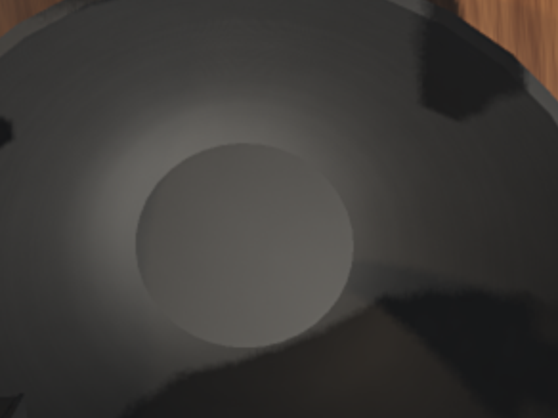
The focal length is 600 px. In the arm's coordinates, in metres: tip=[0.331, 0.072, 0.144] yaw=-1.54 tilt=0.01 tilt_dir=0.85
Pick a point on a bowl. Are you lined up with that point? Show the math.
Bowl: pixel (253, 249)
Spot straight below the gripper: (283, 230)
Gap right in the image: about -0.010 m
Gap up in the image: about -0.007 m
Image right, in the arm's axes = (cos(yaw), sin(yaw)) = (cos(-1.54), sin(-1.54)) = (0.031, -1.000)
Image up, in the arm's axes = (-sin(yaw), cos(yaw)) = (1.000, 0.031)
Move = gap right * image right + gap up * image up = -0.010 * (0.031, -1.000) + (-0.007) * (1.000, 0.031) = (-0.007, 0.010) m
Target = tip + move = (0.331, 0.072) + (-0.007, 0.010) = (0.324, 0.082) m
Length of the move = sqrt((-0.007)^2 + 0.010^2) = 0.012 m
Lined up (within 0.02 m)? 0.012 < 0.02, so yes
